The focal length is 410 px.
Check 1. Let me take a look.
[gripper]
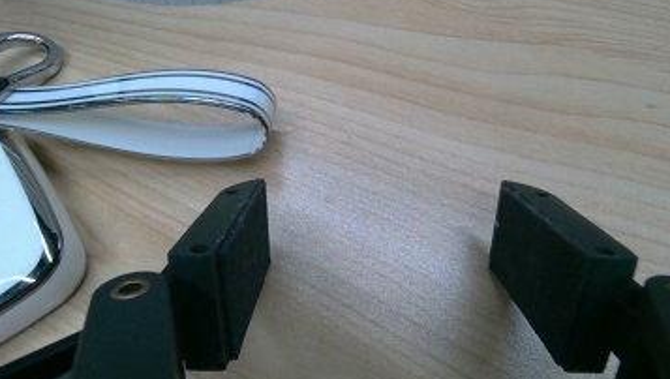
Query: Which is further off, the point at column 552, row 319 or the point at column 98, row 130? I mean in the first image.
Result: point at column 98, row 130
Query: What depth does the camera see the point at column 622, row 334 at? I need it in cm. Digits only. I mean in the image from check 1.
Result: 6.2
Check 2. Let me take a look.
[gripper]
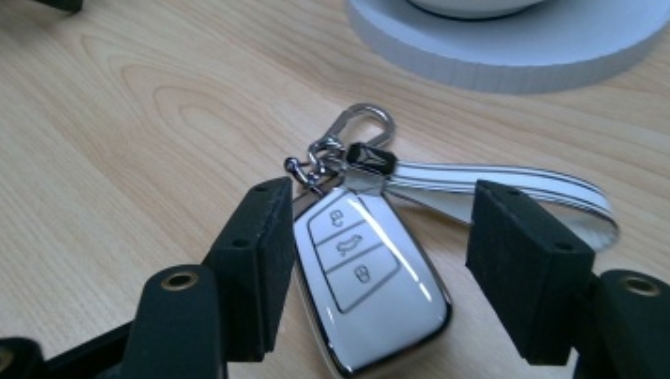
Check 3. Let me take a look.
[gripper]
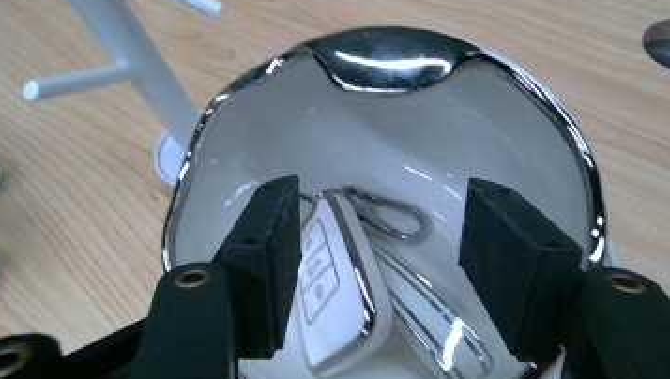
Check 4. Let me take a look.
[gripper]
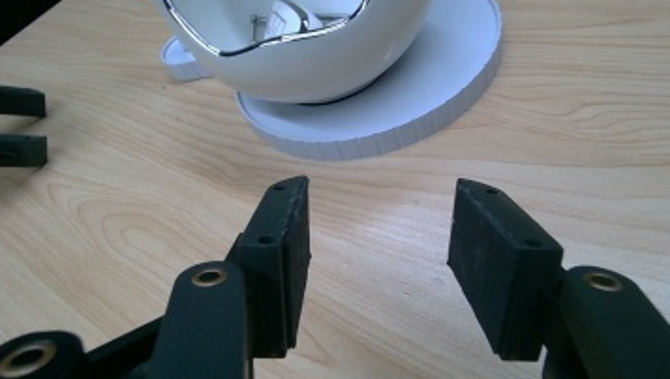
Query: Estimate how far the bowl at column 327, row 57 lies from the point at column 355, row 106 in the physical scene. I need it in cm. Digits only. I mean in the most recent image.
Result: 4.7
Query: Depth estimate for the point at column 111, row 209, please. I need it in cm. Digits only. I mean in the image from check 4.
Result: 25.5
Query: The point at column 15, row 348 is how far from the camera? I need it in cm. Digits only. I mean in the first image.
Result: 9.8
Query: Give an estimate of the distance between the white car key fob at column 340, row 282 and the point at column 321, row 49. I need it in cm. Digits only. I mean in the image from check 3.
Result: 8.2
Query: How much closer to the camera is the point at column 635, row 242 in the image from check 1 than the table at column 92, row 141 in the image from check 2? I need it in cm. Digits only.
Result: 8.1
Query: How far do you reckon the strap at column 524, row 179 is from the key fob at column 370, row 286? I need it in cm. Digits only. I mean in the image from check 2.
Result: 5.4
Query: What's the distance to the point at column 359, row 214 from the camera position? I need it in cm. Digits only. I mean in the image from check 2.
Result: 13.4
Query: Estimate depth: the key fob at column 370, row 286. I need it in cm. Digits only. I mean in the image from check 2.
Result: 12.0
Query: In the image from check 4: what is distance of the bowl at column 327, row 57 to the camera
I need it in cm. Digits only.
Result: 17.8
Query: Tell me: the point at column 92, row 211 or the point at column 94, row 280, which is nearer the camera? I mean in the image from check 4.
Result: point at column 94, row 280
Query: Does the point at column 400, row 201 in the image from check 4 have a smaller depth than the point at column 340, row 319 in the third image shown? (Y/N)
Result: N
